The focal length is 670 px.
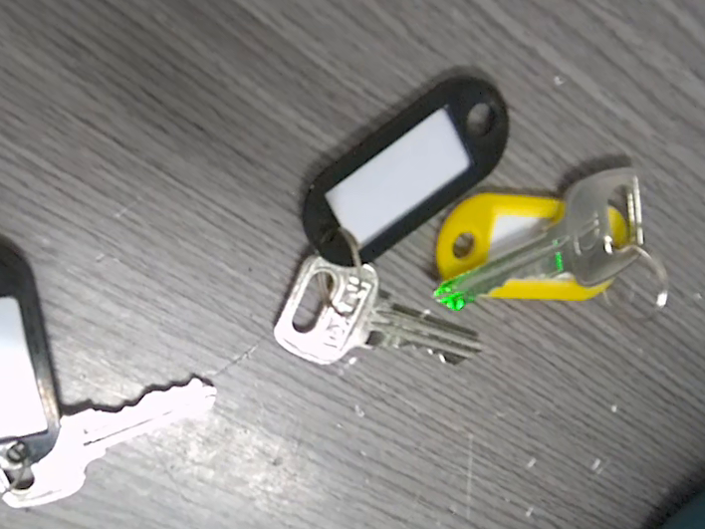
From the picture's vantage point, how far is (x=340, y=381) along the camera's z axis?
0.16 meters

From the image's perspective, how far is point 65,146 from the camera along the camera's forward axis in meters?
0.12

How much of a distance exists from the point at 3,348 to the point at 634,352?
0.16 metres

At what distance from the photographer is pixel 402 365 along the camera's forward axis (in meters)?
0.17

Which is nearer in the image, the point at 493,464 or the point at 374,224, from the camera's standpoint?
the point at 374,224

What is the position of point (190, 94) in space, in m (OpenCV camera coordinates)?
(-0.032, -0.031, 0.128)

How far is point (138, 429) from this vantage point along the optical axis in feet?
0.48

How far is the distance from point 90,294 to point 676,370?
6.22 inches

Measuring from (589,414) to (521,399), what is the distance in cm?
2.3

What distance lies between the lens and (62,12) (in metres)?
0.11

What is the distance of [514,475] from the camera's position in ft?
0.65

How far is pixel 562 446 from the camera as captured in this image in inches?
7.85

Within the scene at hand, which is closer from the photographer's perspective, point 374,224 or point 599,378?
point 374,224

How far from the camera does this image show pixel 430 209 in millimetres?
155

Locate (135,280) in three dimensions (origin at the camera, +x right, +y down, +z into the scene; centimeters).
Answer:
(-4.6, 0.3, 13.5)

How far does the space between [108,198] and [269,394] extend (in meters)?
0.06

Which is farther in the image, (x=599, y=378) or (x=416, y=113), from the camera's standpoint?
(x=599, y=378)

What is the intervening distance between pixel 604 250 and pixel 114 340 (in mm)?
115

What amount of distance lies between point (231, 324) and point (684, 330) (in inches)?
4.84

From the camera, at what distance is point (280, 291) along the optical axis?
0.15 m

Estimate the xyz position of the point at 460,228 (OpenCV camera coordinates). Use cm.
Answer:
(2.2, -0.7, 16.2)
